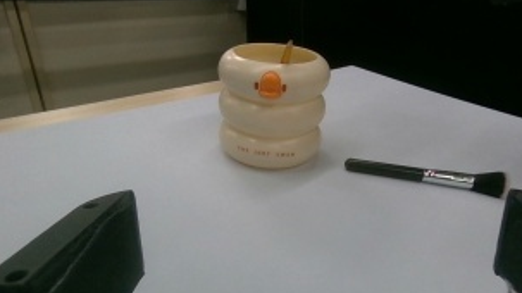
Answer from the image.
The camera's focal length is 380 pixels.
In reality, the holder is 0.099 m wide.
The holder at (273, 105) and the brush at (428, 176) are 0.160 m apart.
